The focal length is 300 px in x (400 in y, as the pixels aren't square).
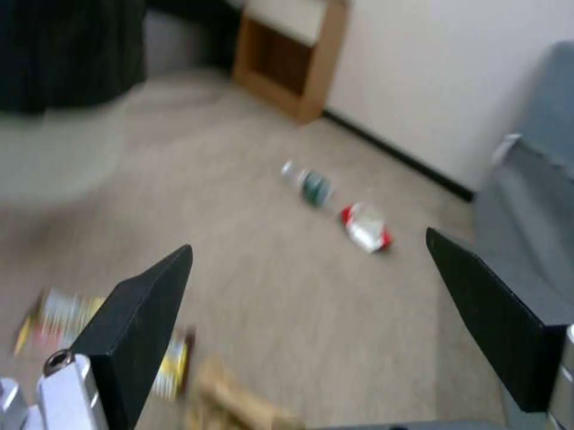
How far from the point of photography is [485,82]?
4.223 feet

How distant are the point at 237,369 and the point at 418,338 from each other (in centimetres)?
37.9

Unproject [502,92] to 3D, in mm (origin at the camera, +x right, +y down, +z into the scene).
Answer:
(942, -391, 1267)

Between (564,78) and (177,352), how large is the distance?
4.656 feet

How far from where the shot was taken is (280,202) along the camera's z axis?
31.66 inches

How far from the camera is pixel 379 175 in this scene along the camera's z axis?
1261 millimetres

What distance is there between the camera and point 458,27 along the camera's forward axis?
128.6 cm

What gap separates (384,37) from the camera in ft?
4.70

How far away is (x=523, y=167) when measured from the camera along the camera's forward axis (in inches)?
31.60

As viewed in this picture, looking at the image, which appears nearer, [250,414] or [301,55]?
[250,414]

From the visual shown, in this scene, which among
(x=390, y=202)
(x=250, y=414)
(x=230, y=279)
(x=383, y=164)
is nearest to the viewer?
(x=250, y=414)

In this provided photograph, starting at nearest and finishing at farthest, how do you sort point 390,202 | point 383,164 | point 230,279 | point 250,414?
point 250,414 < point 230,279 < point 390,202 < point 383,164

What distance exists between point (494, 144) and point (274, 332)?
133.3 cm

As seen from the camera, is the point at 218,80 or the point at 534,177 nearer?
the point at 534,177

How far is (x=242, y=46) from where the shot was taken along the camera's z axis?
1423mm

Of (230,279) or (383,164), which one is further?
(383,164)

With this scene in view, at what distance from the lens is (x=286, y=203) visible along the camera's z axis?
2.684 ft

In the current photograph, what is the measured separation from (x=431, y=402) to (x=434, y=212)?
2.621ft

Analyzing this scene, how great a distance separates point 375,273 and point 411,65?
102.1cm

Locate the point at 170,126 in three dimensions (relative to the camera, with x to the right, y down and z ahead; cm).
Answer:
(-36.2, -20.1, 92.1)

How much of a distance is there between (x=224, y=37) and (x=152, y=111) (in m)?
0.73

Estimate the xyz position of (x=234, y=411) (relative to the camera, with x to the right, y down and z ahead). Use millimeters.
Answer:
(-57, 163, 318)

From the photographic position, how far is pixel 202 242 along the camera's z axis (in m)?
0.58
